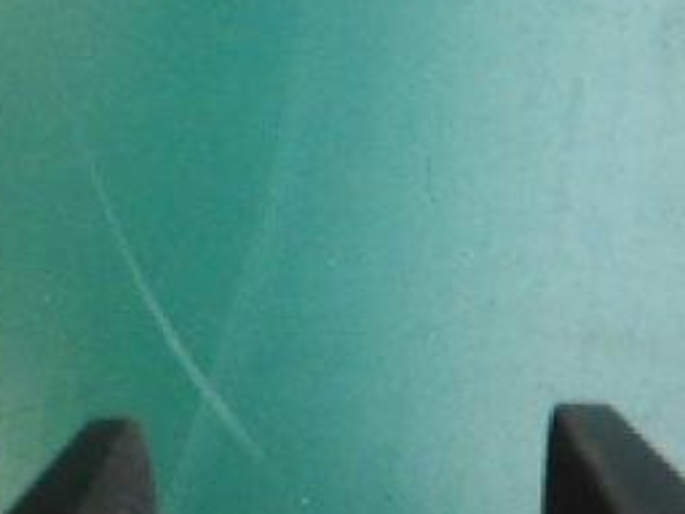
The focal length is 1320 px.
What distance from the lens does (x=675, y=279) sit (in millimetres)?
312

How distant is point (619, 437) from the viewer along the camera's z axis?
108 mm

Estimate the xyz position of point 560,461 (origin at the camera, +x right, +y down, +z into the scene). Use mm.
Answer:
(18, 17, 112)

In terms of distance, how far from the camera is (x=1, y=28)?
33.0cm

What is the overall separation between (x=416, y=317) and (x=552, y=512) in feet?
0.646

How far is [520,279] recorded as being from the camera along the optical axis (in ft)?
1.025

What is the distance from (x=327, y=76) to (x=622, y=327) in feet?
0.305

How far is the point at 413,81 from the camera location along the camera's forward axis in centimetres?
32.4

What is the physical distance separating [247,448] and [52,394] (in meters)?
0.047

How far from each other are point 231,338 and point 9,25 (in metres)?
0.099

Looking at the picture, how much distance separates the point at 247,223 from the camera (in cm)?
31.7

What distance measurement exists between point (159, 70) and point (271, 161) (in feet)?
0.122

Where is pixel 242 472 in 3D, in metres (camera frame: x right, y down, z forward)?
(-0.023, 0.049, 0.305)

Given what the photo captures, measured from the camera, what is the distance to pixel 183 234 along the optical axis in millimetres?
317

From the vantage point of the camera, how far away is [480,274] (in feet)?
1.027

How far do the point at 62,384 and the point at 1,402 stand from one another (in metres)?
0.015

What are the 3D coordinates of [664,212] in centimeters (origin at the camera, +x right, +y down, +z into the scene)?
(7.7, -1.1, 31.5)

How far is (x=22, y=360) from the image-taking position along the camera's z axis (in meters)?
0.312
